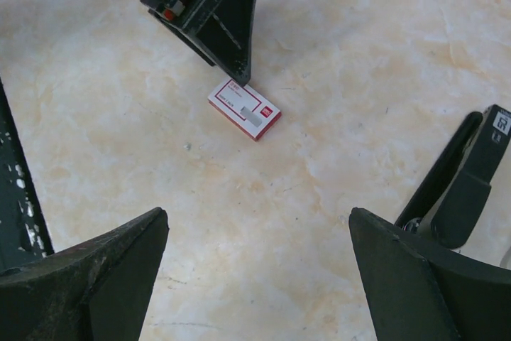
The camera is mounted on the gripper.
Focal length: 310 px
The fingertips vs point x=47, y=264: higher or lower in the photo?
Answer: Higher.
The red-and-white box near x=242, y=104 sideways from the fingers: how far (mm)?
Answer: Left 22 mm.
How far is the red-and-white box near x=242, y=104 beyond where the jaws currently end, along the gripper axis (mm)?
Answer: Roughly 173 mm.
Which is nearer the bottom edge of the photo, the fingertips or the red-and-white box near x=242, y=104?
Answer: The fingertips.
